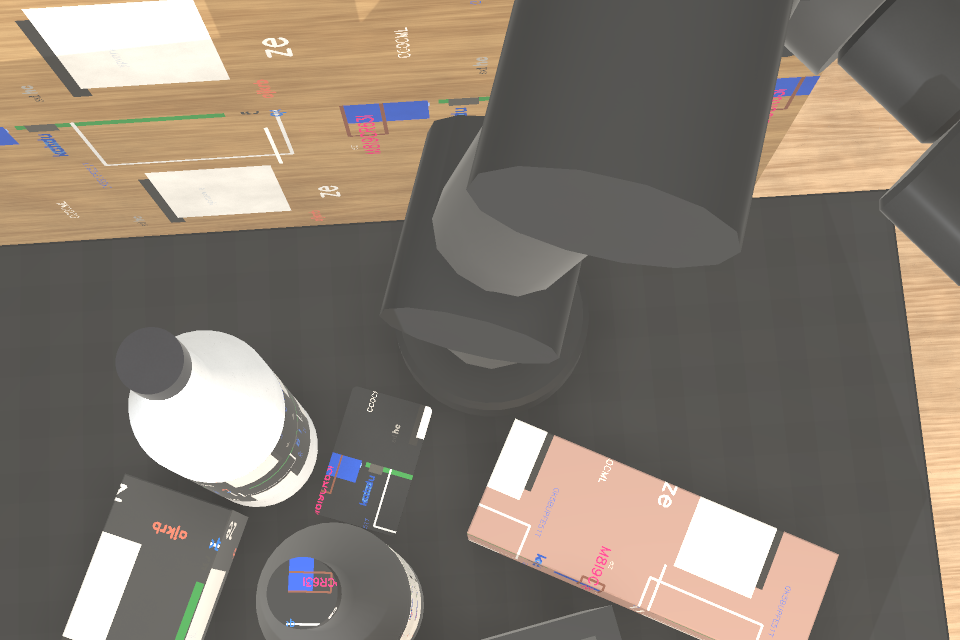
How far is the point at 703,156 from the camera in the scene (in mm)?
441

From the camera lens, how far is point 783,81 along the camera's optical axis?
45.39 inches

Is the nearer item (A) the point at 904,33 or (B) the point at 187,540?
(A) the point at 904,33

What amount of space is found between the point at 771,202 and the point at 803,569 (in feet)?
0.84

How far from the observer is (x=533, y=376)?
0.88 meters

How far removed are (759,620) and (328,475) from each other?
0.28m

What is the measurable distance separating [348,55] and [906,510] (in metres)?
0.51

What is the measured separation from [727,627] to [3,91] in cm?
66.4

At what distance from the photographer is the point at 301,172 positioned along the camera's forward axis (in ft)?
4.26

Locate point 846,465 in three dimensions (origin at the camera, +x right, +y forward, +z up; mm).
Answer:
(235, 906, -93)

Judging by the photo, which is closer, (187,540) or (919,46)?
(919,46)

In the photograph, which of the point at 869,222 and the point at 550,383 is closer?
the point at 550,383

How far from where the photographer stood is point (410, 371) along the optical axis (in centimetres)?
91.3

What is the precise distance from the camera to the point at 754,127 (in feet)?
1.51

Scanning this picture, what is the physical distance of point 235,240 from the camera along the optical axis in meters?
0.94

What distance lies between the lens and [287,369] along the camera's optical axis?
36.28 inches

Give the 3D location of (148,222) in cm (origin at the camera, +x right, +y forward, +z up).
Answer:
(-33.3, 141.8, 9.8)
